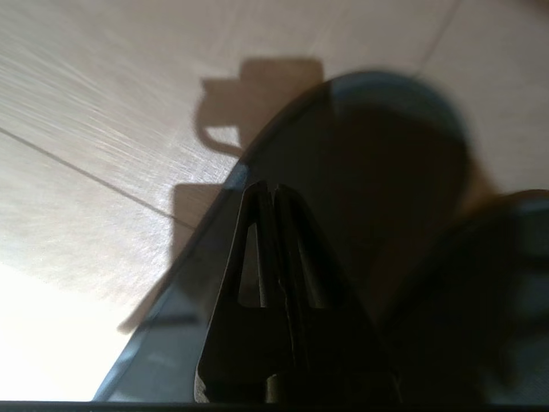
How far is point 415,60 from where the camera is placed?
195 millimetres

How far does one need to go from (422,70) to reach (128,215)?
171 millimetres

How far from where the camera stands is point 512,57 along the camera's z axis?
0.655 ft

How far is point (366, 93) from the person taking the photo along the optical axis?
0.641 feet

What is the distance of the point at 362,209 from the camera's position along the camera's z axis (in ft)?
0.633

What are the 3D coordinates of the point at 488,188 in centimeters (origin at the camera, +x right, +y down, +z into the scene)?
(11.1, -0.9, 20.1)

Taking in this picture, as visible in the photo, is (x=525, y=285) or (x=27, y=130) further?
(x=525, y=285)

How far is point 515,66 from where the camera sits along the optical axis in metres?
0.200

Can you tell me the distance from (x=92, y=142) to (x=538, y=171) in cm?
23.8

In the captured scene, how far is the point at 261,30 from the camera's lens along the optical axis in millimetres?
186

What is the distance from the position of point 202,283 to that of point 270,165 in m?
0.074

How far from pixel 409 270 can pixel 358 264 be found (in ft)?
0.092

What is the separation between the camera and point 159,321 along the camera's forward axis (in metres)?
0.198

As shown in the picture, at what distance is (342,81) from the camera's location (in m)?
0.193

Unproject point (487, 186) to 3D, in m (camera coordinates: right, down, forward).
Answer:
(0.111, -0.010, 0.201)

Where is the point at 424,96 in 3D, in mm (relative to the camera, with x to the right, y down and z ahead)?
(78, -57, 198)

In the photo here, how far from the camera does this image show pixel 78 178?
0.185 meters

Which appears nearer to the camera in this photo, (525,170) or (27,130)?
(27,130)

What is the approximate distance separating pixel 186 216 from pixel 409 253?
0.119 meters

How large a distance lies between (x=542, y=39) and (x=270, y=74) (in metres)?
0.141
